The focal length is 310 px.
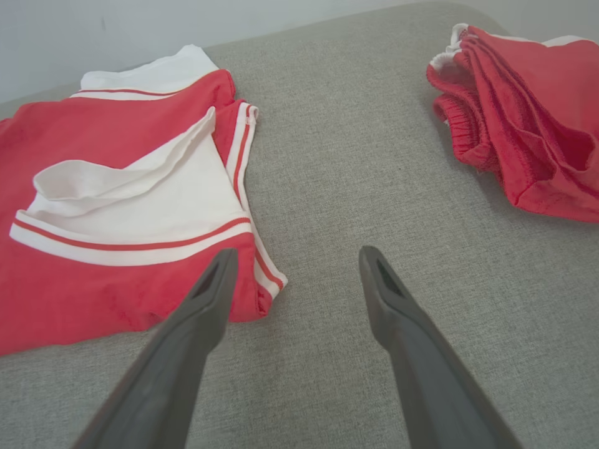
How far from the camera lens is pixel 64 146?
257 millimetres

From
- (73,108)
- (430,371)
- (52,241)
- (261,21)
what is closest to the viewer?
(430,371)

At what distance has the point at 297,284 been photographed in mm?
176

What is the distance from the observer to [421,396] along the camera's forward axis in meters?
0.060

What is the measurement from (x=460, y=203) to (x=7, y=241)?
299mm

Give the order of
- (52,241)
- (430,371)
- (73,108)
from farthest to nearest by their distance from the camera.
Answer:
(73,108) > (52,241) > (430,371)

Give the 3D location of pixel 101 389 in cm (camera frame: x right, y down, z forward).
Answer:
(-10.5, 8.7, 15.7)

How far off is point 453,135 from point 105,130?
0.265 metres

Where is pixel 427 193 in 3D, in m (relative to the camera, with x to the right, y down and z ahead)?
(0.084, -0.020, 0.200)

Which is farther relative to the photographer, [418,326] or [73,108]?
[73,108]

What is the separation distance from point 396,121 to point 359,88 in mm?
51

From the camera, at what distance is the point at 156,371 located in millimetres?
64

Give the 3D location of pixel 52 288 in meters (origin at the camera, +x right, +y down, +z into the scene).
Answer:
(-0.144, 0.037, 0.177)

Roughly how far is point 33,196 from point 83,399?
0.512 feet

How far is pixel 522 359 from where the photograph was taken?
0.490 feet

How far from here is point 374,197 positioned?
0.201 meters

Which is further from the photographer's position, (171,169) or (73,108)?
(73,108)

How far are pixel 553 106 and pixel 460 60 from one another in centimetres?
7.1

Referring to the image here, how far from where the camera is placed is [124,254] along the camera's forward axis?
182 mm

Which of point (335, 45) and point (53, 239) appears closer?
point (53, 239)

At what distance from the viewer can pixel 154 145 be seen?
238mm

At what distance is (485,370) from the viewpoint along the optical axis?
14.8cm

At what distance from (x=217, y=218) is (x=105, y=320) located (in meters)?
0.083
